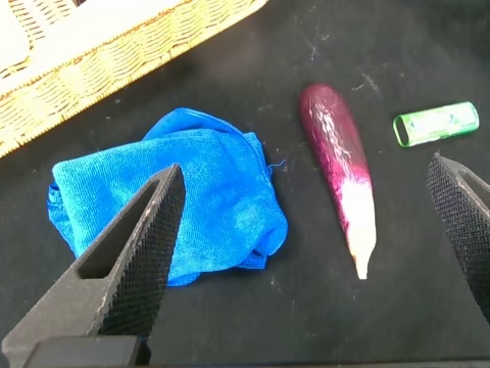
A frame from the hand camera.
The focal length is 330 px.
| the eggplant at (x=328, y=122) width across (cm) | 3 |
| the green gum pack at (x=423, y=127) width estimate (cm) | 3 |
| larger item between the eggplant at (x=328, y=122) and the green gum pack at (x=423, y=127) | eggplant |
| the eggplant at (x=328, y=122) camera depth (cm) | 28 |
